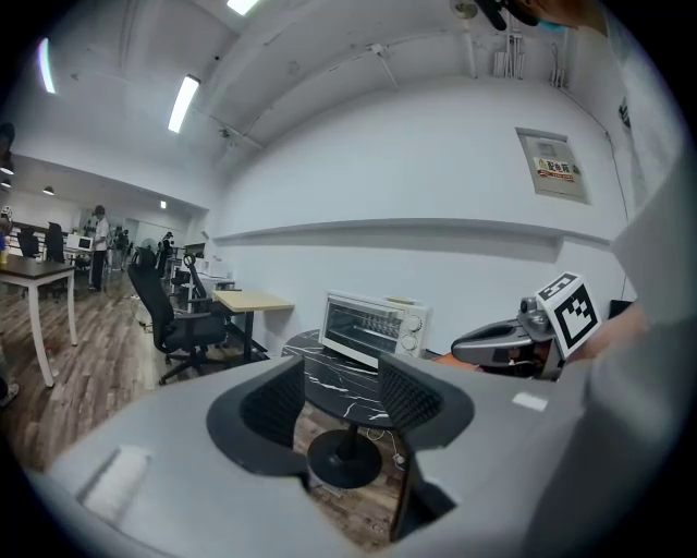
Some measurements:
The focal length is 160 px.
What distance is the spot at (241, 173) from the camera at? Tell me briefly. In camera coordinates, the spot at (241, 173) has a depth of 2.662 m.
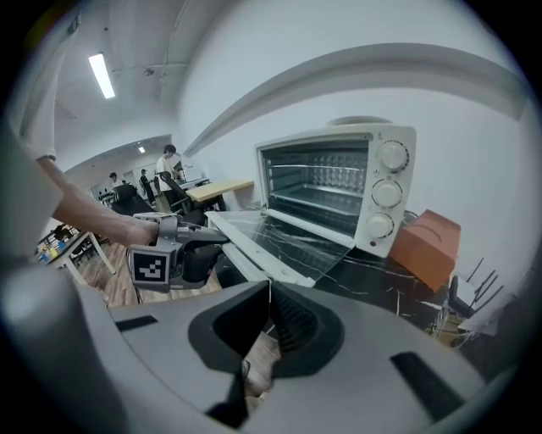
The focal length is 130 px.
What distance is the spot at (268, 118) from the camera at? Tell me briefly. In camera coordinates, the spot at (268, 118) has a depth of 0.906 m.
